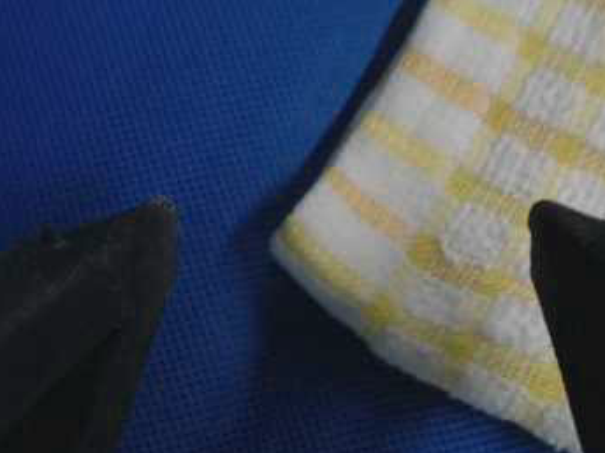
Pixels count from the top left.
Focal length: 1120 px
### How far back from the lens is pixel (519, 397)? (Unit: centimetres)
17.7 cm

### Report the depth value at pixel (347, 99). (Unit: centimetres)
19.9 cm

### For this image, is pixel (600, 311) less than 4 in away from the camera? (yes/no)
no

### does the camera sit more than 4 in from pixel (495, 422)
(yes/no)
yes

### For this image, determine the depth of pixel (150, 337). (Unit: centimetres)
15.7 cm

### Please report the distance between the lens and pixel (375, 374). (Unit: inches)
7.3 in

